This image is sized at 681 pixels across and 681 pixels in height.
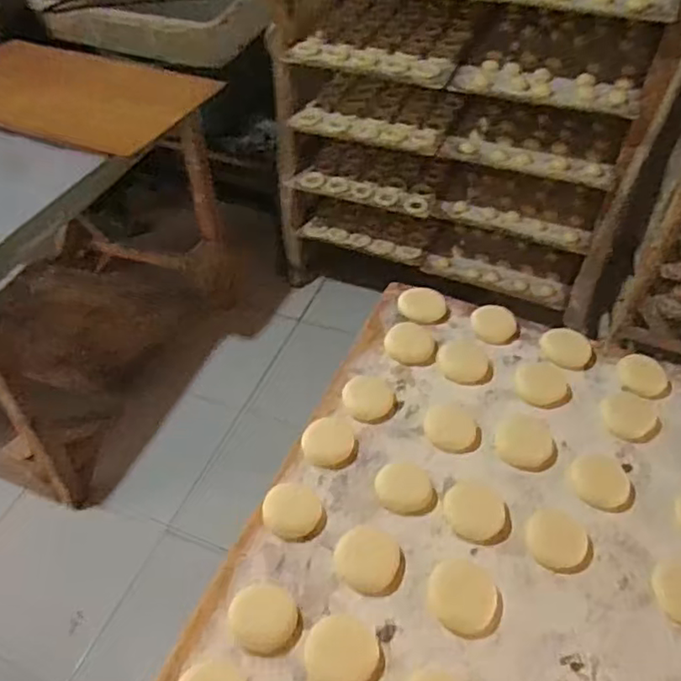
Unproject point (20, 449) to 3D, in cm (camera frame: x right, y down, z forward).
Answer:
(-76.3, 26.0, 148.5)

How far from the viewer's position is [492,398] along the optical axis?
0.61 meters

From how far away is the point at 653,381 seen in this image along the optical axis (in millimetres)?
617

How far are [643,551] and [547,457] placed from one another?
0.10 meters

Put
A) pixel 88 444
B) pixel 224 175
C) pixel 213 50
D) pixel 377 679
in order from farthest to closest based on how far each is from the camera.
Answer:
1. pixel 224 175
2. pixel 213 50
3. pixel 88 444
4. pixel 377 679

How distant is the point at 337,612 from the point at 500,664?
0.402ft

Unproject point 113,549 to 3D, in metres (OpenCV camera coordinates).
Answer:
(-0.636, 0.585, 1.741)

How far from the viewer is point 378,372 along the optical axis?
0.63m

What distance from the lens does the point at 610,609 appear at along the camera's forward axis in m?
0.47

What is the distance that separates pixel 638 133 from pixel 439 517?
1.23 meters

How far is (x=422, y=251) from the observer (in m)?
1.90

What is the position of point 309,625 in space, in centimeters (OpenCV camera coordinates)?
(-2.3, 21.2, 46.2)

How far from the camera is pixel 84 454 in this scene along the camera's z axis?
1593 mm

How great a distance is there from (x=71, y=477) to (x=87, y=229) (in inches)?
37.15

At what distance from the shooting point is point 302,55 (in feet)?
5.07

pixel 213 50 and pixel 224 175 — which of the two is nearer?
pixel 213 50

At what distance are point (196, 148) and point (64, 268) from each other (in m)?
0.75

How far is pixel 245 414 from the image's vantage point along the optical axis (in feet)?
6.02

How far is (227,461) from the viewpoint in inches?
69.98

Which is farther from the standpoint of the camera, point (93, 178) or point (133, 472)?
point (133, 472)

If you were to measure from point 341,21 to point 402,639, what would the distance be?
5.329ft

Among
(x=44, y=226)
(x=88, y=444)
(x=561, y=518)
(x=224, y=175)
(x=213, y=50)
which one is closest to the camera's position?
(x=561, y=518)
